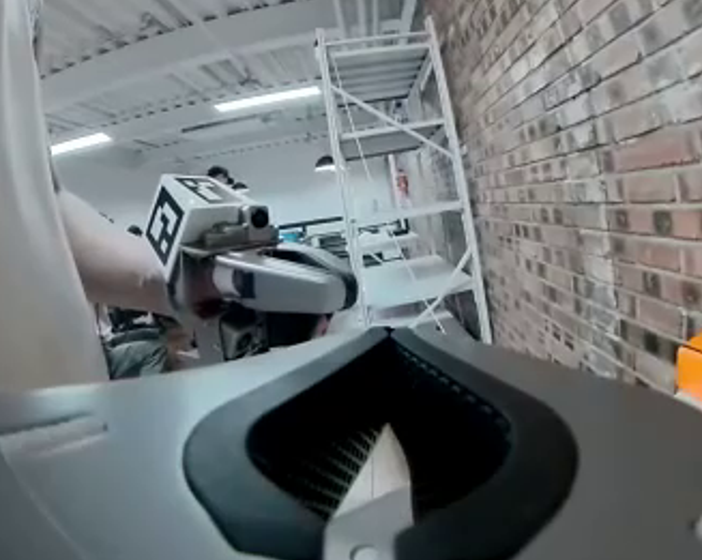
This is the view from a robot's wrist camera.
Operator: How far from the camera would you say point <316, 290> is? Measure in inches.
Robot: 9.2 in from the camera.
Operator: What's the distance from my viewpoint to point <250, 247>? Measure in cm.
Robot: 27.7 cm from the camera.
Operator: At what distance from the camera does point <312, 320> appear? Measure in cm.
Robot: Close to 26.0 cm.
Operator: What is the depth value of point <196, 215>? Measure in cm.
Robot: Around 25.0 cm.
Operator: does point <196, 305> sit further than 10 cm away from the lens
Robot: yes
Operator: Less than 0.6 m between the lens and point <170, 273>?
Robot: yes
